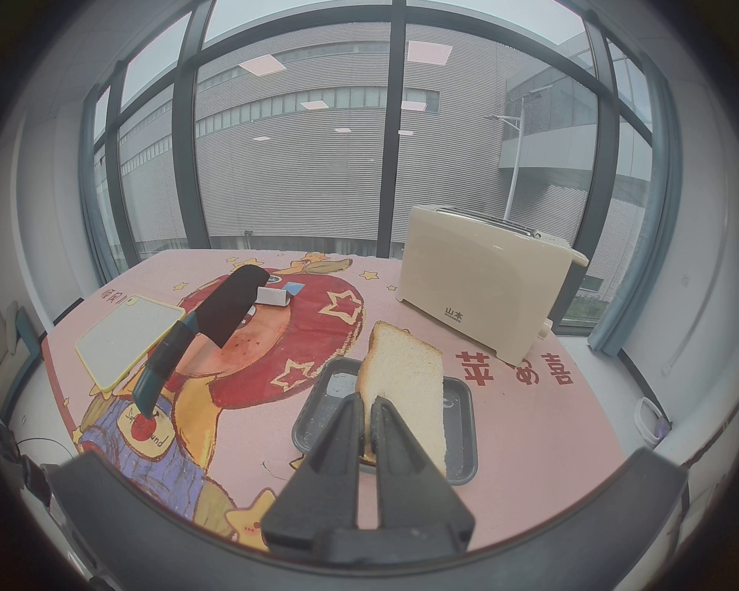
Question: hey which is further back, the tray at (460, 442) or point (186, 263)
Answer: Point (186, 263).

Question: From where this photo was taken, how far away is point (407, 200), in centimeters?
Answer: 106.2 cm.

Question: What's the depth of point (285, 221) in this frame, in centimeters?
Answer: 125.7 cm.

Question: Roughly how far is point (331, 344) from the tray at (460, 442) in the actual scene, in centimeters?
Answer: 18.5 cm.

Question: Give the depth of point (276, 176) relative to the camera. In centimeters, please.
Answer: 109.8 cm.

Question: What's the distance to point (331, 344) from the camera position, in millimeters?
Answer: 258 mm.

